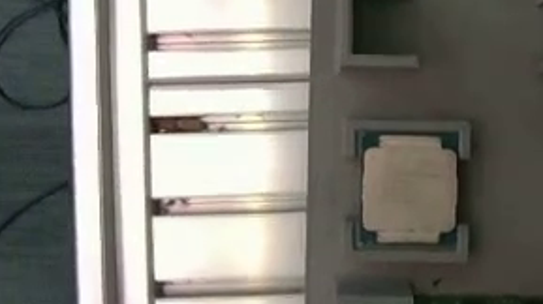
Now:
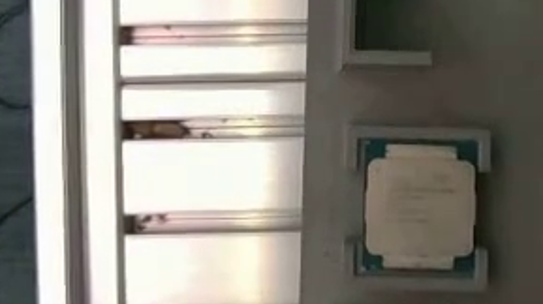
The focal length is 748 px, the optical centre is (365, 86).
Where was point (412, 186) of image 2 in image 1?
[402, 172]
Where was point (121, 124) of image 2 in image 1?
[148, 120]
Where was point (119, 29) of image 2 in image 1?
[146, 36]
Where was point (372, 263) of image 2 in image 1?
[369, 239]
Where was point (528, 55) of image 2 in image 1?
[503, 57]
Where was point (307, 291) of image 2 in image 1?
[311, 264]
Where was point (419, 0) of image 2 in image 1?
[408, 10]
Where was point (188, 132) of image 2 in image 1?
[207, 126]
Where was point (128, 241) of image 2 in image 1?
[156, 221]
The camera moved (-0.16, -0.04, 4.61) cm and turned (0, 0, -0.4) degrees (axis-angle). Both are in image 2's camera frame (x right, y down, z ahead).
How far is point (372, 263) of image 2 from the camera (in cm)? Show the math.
Same point in image 1: (369, 239)
Lens distortion: small
Without the rotation = (369, 239) rotated by (0, 0, 0.4) degrees = (368, 239)
Shift in y = 239 - 263 = -24 px
Pixels from centre = 239 - 86 = 153 px
Depth = (focal length · move down - pixels from centre · move ahead) / shift = (748 · (-0.04) - 153 · 4.61) / (-24) = (-29.92 - 705.33) / (-24) = -735.25 / (-24) = 30.6 cm
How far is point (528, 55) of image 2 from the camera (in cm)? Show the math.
Same point in image 1: (503, 57)
Lens distortion: small
Without the rotation = (503, 57) rotated by (0, 0, 0.4) degrees = (503, 58)
Shift in x = 503 - 528 = -25 px
Pixels from centre = 503 - 365 = 138 px
Depth = (focal length · move right - pixels from centre · move ahead) / shift = (748 · (-0.16) - 138 · 4.61) / (-25) = (-119.68 - 636.18) / (-25) = -755.86 / (-25) = 30.2 cm
